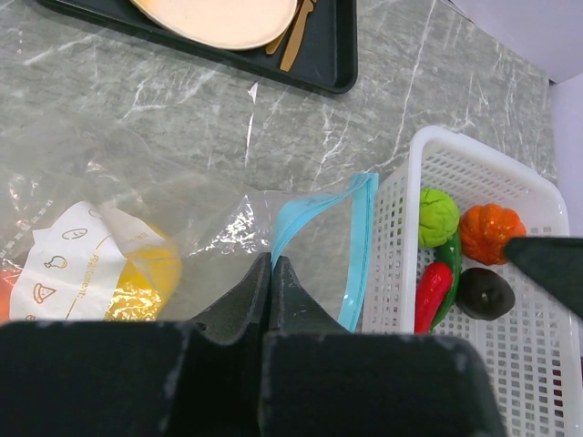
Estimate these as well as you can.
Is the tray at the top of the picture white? No, the tray is black.
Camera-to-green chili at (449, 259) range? 428 mm
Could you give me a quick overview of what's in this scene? A clear plastic bag with a blue strip along its opening lies on a grey surface, with something yellow and white inside it. To the right is a white basket holding colourful items that look like vegetables, and at the top is a dark tray with a pale round plate and slim brown utensils. Dark gripper parts show at the bottom and right edges.
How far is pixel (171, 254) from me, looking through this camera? 285 mm
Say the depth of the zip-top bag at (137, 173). 307 mm
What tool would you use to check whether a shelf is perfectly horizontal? A spirit level
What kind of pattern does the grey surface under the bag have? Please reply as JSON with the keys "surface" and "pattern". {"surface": "grey surface", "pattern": "marble-like with pale veins"}
